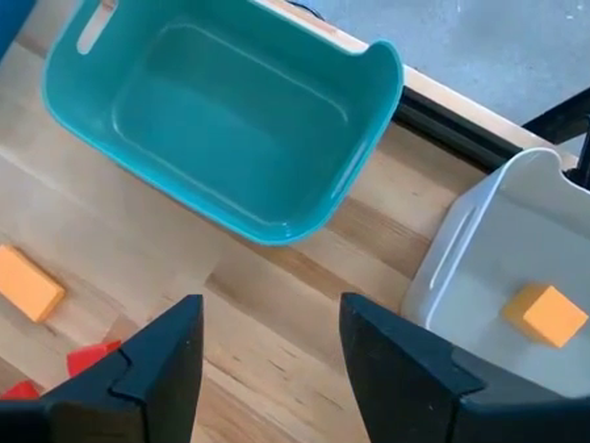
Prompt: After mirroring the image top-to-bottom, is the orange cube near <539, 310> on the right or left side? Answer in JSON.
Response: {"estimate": "right"}

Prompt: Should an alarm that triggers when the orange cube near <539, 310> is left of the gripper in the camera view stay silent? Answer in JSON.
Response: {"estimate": "yes"}

